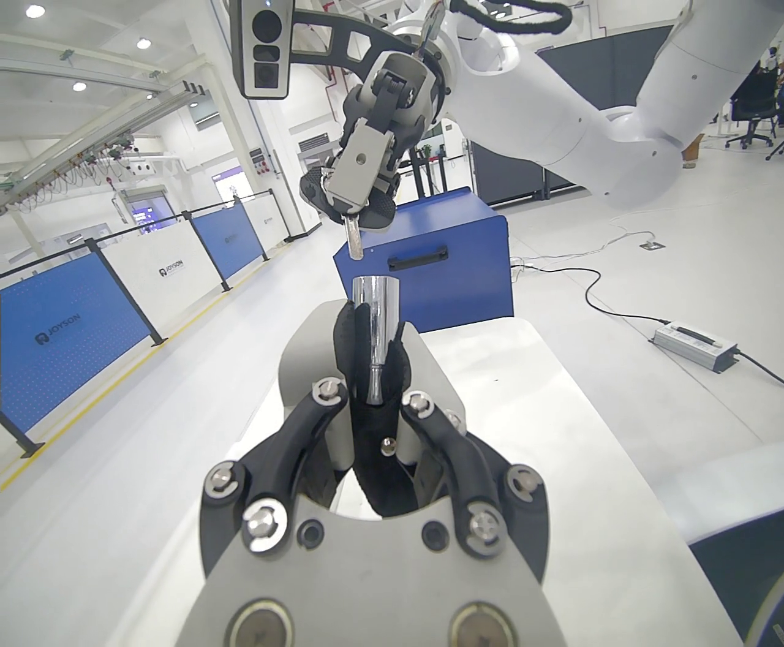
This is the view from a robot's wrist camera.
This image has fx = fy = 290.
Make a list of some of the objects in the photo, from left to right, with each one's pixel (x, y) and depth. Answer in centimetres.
- white barrier panel: [166, 270]; 342.5 cm
- blue barrier panel: [228, 235]; 455.2 cm
- white barrier panel: [264, 215]; 562.3 cm
- blue metal toolbox: [448, 252]; 66.7 cm
- black partition screen: [610, 71]; 282.9 cm

